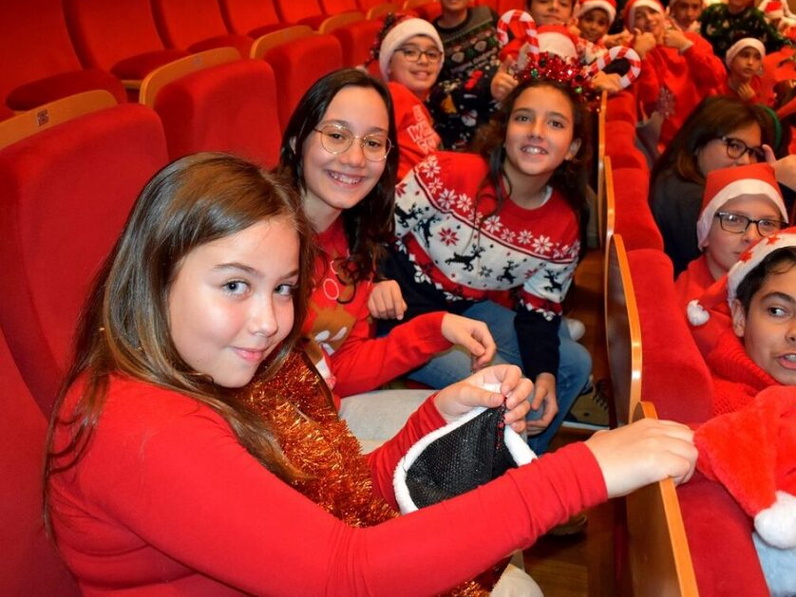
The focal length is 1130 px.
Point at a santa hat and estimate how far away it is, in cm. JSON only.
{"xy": [764, 250], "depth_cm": 205.7}
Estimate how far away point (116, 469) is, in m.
1.325
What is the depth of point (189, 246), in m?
1.431
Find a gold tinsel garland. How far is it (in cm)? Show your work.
Location: (329, 453)
Opposite edges: (262, 381), (460, 595)
Size in the image = √((460 − 262)² + (595 − 381)²) = 292 px
Real size ≈ 41.7 cm
Depth = focal length × real size / size in the image = 1130 × 41.7 / 292 = 161.4 cm
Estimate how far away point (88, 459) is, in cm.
134.0
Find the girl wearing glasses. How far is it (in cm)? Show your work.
Location: (353, 249)
Opposite edges: (328, 75), (390, 434)
Size in the image = √((390 − 328)² + (434 − 75)²) = 364 px
Real size ≈ 65.7 cm
Depth = focal length × real size / size in the image = 1130 × 65.7 / 364 = 204.0 cm
